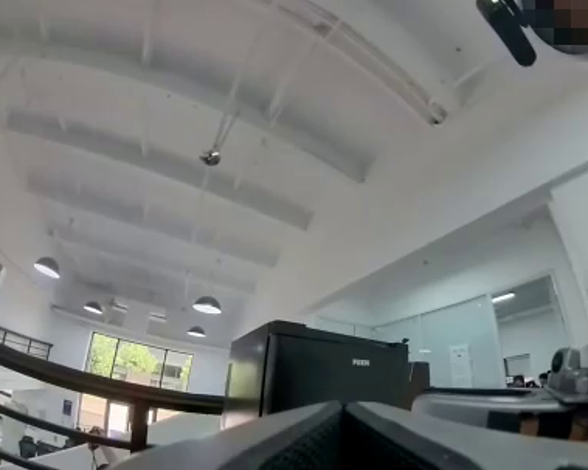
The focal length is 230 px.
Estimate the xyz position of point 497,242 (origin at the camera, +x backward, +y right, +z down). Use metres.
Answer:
(-2.806, 3.079, -0.036)

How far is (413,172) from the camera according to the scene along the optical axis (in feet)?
7.13

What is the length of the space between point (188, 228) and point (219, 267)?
136.2 cm

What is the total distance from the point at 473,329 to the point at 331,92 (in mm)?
3613

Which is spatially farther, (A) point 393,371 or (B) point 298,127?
(B) point 298,127

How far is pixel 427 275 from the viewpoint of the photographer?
3758 mm

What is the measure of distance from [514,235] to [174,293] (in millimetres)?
7966

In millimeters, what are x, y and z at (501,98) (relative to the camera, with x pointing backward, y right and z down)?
(-1462, 1654, -1299)

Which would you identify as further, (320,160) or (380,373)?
(320,160)

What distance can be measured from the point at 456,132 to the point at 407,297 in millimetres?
3144

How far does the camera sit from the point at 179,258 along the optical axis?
17.885 ft

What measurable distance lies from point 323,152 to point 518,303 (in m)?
3.70

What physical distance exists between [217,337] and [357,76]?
311.87 inches

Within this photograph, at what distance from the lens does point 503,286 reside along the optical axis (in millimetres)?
2466

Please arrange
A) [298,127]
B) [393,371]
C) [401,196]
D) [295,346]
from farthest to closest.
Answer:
1. [298,127]
2. [401,196]
3. [393,371]
4. [295,346]

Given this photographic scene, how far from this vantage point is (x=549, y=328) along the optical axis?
6.929 feet

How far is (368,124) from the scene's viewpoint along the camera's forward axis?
8.482 ft

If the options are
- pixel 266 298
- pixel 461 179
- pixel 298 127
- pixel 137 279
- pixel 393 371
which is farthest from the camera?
pixel 137 279

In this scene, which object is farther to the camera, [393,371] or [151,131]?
[151,131]

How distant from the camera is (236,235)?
4.80 metres

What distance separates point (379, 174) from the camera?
8.993 feet

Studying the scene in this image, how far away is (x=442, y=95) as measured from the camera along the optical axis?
1.81m

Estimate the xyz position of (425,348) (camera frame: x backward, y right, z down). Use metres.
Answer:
(-3.154, 2.164, 1.835)
